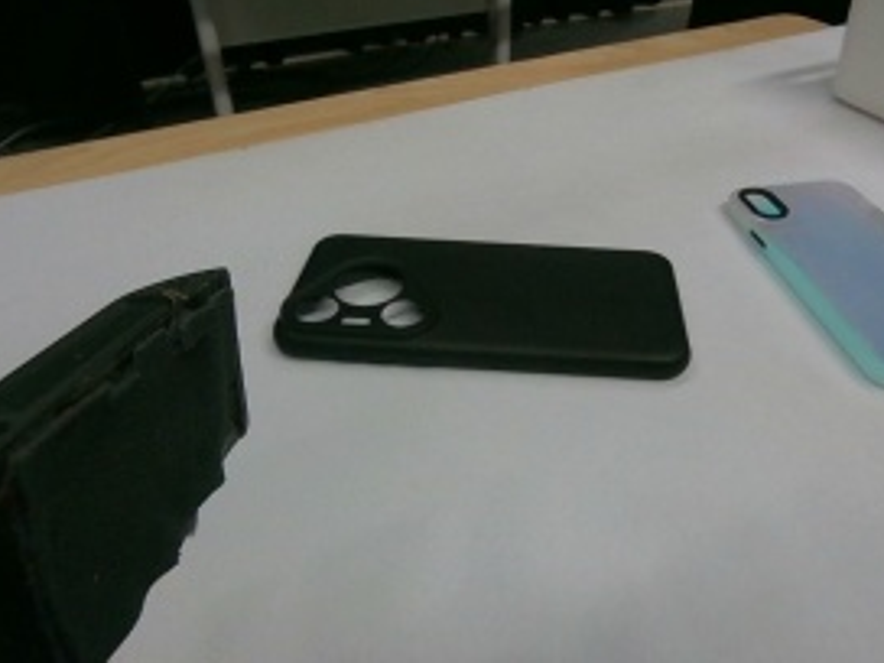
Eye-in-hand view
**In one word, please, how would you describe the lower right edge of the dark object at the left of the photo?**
Jagged

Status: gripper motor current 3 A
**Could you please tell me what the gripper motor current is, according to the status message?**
The gripper motor current is 3 A.

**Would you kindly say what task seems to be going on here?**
Probably picking up a phone case

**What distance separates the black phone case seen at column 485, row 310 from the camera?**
11.3 in.

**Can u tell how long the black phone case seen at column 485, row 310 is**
6.3 in.

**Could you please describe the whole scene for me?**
A black phone case with camera cutouts lies on a white-covered table with a wooden edge, and a teal-edged, pale bluish phone case is partly visible on the right. A dark, worn gripper finger reaches in from the left, and the background beyond the table is dark.

